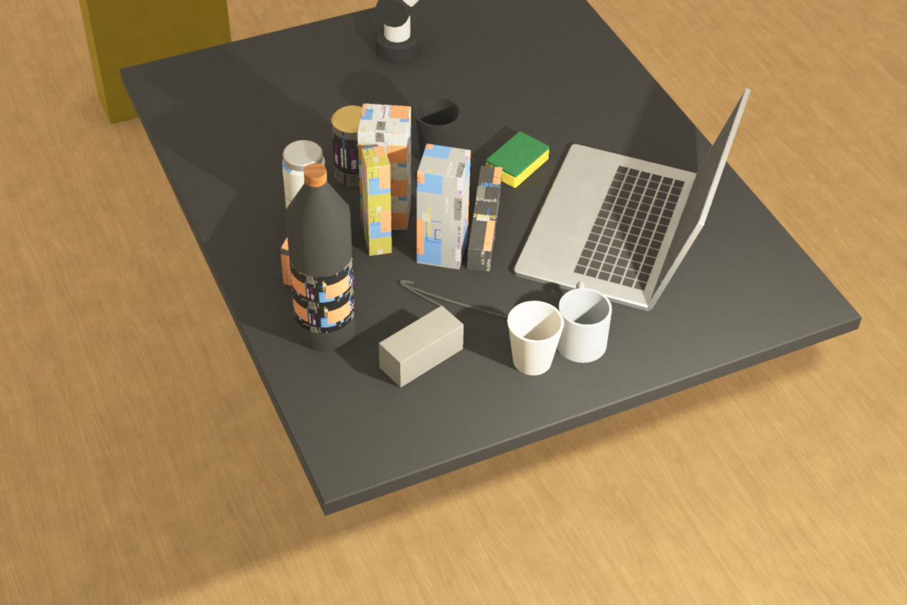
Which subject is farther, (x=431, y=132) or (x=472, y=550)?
(x=472, y=550)

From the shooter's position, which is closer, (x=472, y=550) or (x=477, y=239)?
(x=477, y=239)

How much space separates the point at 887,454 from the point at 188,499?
143.1 cm

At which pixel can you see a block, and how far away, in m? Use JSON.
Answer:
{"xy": [421, 346], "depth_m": 2.039}

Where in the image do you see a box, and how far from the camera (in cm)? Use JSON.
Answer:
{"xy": [443, 205], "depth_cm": 213.0}

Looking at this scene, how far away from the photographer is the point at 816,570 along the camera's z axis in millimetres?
2785

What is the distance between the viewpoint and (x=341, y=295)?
2.030 meters

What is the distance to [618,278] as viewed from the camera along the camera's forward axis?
7.205 ft

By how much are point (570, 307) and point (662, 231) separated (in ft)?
0.836

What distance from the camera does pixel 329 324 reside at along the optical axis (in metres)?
2.059

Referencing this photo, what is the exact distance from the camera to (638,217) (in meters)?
2.289

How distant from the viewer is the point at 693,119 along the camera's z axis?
3719 millimetres

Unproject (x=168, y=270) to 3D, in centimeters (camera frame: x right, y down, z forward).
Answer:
(-65.4, -7.4, 330.9)

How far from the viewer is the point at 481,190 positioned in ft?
7.477

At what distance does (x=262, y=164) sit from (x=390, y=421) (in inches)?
23.00

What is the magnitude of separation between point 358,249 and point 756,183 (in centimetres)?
159.8

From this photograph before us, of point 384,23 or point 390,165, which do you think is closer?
point 390,165

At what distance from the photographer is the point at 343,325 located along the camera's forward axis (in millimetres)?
2075

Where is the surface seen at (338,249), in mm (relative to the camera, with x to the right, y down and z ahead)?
(-156, -73, 1962)
